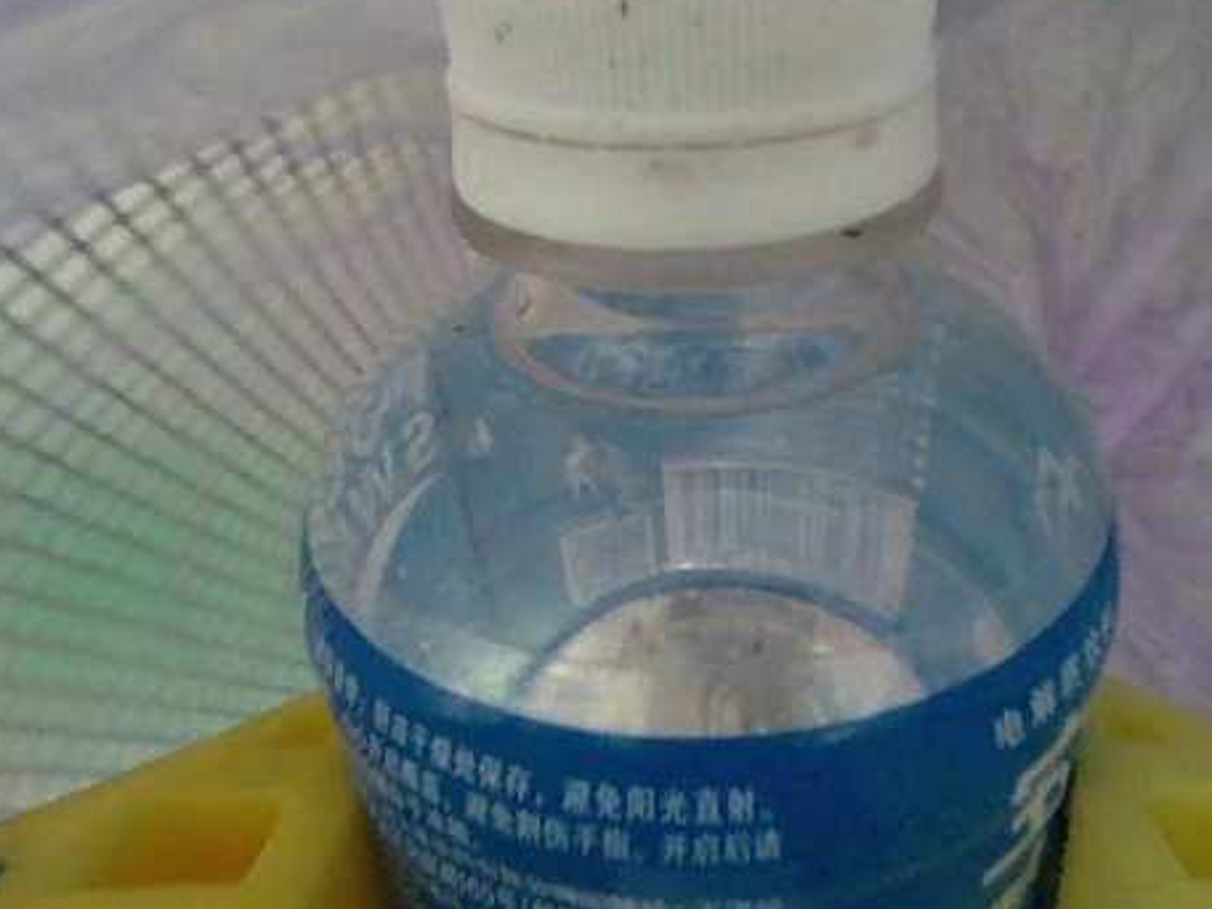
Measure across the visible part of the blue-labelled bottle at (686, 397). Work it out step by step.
Physical span: about 5.6 cm
Edges: (354, 397), (1069, 397)
Apparent span = 1069 - 354 = 715 px
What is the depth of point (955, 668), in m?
0.062
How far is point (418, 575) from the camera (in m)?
0.067
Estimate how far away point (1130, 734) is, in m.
0.079
